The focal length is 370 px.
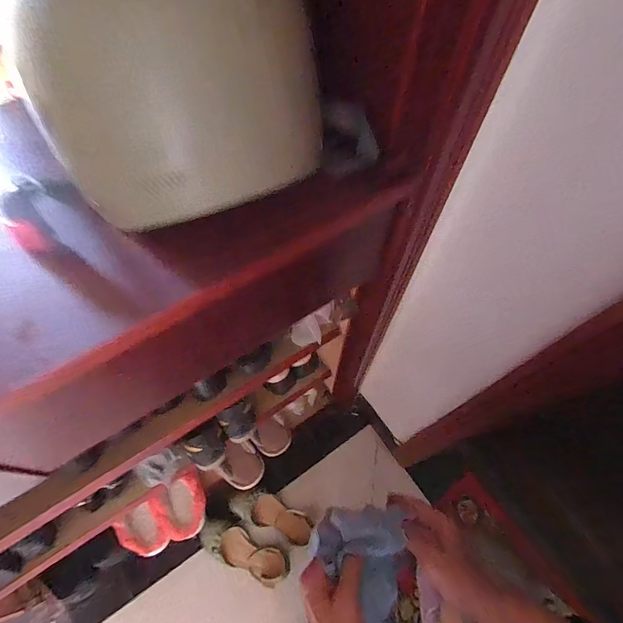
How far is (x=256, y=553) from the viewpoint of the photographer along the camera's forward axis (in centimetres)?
95.5

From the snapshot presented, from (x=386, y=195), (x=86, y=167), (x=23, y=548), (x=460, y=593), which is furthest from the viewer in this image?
(x=23, y=548)

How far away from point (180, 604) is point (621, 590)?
114.3 cm

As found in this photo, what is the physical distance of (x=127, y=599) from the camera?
919 mm

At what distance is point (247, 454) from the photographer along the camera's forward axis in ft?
3.06

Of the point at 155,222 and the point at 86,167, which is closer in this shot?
the point at 86,167

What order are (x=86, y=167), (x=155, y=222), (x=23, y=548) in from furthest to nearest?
(x=23, y=548), (x=155, y=222), (x=86, y=167)

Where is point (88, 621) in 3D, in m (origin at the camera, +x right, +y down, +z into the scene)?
(-0.553, 0.766, 0.909)

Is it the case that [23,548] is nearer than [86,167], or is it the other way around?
[86,167]

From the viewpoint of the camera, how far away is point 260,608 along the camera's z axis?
1091 mm

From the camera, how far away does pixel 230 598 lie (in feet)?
3.59

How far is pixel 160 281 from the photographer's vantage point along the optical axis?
0.27 metres

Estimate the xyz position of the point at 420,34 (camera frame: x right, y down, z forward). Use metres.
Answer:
(0.072, -0.181, 0.241)

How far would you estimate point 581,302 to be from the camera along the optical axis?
22.60 inches

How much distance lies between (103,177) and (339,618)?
0.44 meters

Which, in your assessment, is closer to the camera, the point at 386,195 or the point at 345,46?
the point at 345,46

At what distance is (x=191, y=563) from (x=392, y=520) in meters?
0.96

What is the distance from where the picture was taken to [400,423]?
105.8 centimetres

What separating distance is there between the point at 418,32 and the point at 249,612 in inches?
54.55

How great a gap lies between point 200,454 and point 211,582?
66.1cm

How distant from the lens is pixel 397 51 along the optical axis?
0.25m

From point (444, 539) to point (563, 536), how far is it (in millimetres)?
833

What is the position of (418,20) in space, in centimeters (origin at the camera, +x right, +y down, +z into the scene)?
(6.9, -18.6, 23.6)
